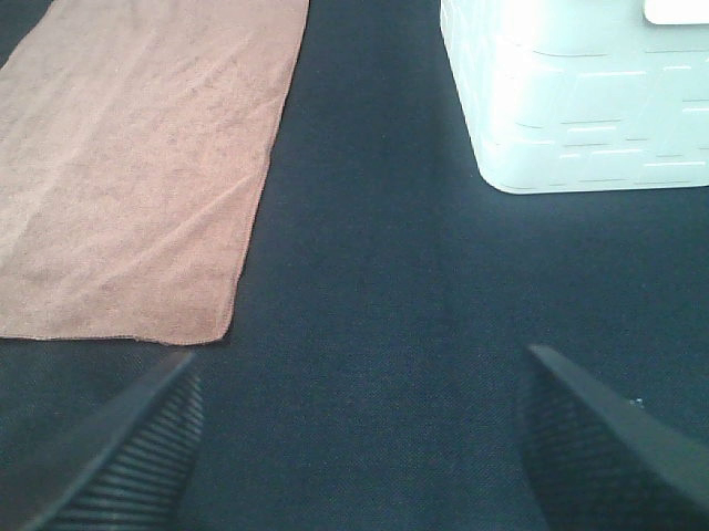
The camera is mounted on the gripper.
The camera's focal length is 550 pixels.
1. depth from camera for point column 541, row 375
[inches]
4.1 in
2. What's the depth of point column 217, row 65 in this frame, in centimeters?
58.4 cm
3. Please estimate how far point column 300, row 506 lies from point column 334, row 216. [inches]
8.7 in
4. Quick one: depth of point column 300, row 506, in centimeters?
32.0 cm
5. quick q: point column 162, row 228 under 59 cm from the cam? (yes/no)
yes
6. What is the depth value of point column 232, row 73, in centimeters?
57.6 cm
